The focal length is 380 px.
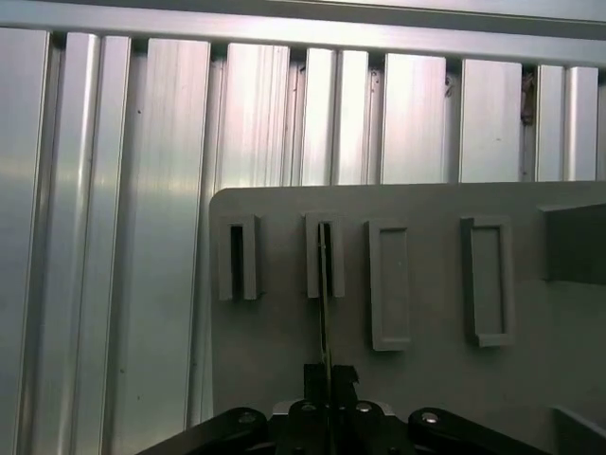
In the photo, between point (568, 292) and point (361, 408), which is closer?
point (361, 408)

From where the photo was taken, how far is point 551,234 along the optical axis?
17.7cm

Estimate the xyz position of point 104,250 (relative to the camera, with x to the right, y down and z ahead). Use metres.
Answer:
(-0.096, 0.009, 0.182)

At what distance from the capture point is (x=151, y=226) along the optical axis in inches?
7.21

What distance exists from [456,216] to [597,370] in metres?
0.100

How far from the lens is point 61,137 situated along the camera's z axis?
18.4 cm

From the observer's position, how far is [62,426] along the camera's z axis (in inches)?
7.00

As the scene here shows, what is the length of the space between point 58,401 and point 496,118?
25.7cm

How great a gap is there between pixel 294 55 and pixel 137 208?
11.0 cm

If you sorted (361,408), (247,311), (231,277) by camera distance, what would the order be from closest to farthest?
(361,408), (231,277), (247,311)

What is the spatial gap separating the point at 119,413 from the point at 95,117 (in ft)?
0.479

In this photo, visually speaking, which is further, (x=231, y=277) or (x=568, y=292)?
(x=568, y=292)

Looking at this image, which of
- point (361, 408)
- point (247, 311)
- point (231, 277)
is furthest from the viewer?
point (247, 311)

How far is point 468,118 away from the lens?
0.620 ft

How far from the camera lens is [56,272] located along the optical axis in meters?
0.181

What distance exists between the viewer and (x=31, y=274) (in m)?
0.180

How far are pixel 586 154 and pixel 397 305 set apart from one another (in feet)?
0.419

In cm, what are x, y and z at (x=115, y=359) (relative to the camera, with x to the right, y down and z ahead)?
(-9.0, 6.1, 18.0)

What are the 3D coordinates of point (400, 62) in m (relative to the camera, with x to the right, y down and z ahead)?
(0.050, -0.087, 0.189)

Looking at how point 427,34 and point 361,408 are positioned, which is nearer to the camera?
point 361,408

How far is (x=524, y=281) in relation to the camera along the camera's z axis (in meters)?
0.178

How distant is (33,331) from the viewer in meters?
0.179

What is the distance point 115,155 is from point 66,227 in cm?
4.3
